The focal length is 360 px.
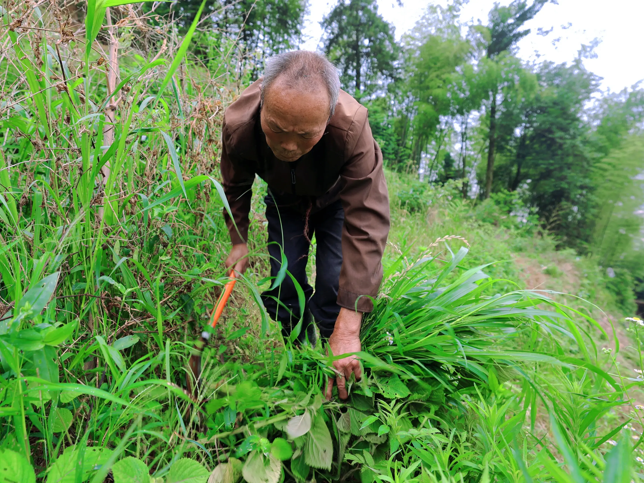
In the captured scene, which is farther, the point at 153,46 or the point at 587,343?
the point at 587,343

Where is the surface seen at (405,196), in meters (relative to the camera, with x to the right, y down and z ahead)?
(1.49, -0.80, 6.52)

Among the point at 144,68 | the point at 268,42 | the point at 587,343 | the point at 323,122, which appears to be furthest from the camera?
the point at 268,42

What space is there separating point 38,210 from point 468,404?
1.69 m

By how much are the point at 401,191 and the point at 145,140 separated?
17.4ft

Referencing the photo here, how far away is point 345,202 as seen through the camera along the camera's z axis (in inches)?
64.2

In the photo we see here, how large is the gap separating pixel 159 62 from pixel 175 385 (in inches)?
40.8

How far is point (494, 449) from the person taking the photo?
113 cm

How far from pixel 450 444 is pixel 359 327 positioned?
0.52 m

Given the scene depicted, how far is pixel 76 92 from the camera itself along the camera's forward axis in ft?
4.52

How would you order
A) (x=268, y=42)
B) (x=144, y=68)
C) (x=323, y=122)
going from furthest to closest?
(x=268, y=42) > (x=323, y=122) > (x=144, y=68)

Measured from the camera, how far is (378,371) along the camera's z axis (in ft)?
4.78

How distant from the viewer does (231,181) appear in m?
1.92

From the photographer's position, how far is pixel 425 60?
56.8 feet

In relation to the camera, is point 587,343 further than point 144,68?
Yes

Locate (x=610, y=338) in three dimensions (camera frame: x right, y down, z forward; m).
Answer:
(4.37, 1.48, 5.59)

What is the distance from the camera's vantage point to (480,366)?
4.48 ft

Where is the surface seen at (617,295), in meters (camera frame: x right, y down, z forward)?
(8.42, 1.55, 10.52)

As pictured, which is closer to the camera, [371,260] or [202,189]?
[371,260]

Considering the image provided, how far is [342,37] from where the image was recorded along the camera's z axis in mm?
19488

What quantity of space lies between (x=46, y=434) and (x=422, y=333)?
1.25 m

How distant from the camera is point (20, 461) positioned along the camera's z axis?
0.74 metres

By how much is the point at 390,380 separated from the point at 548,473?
53 cm
